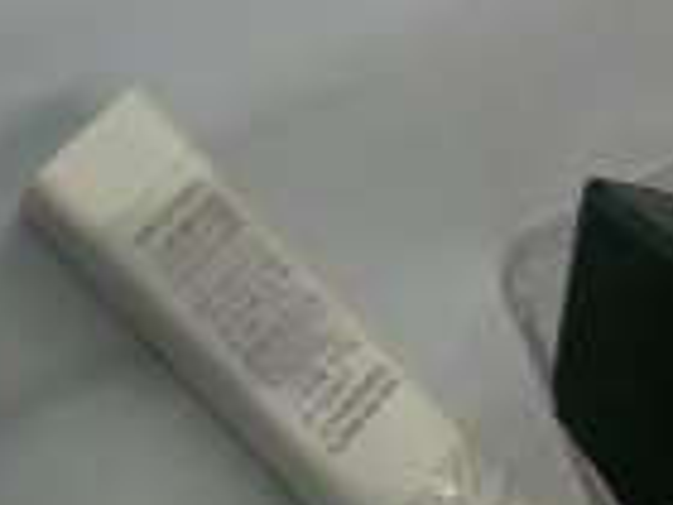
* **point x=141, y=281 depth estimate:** 12.8cm.
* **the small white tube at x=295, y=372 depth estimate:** 13.2cm.
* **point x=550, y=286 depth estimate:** 17.4cm.
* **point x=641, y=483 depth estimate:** 10.4cm.
